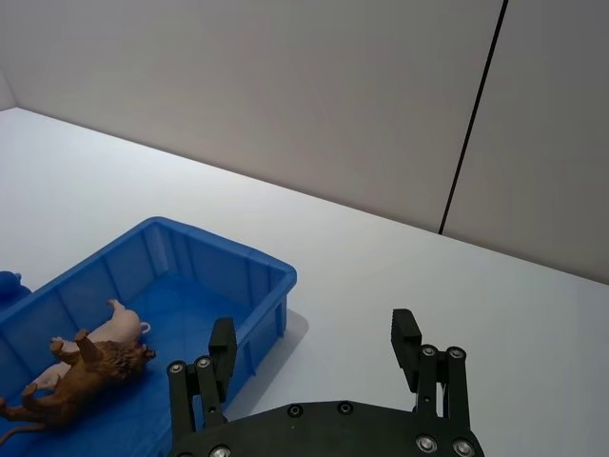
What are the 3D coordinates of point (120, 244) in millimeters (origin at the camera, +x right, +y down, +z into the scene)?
(-174, 15, 357)

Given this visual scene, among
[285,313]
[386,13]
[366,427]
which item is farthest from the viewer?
[386,13]

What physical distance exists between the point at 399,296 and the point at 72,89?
2.377ft

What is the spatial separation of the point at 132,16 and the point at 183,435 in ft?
2.046

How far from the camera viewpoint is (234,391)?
305mm

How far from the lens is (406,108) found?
43.4cm

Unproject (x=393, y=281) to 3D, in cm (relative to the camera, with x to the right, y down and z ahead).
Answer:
(10.2, 5.9, 41.9)

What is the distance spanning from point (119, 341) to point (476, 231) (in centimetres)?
41.2

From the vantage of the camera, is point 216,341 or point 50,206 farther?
point 50,206

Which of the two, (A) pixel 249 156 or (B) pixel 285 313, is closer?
(B) pixel 285 313

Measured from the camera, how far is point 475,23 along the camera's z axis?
35.9 centimetres

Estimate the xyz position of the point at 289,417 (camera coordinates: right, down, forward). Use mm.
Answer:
(-4, 55, 110)

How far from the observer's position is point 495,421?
293 millimetres

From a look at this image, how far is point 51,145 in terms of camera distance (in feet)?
2.249

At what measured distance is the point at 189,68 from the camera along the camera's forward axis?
1.837 feet

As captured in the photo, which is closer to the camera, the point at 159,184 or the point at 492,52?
the point at 492,52

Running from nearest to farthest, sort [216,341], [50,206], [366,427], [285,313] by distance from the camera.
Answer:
[366,427]
[216,341]
[285,313]
[50,206]

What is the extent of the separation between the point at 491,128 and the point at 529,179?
7.0cm

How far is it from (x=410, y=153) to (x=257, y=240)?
0.718ft

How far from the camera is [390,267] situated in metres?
0.438

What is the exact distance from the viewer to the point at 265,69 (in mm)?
501

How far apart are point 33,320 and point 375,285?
0.319 meters

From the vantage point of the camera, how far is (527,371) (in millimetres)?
328
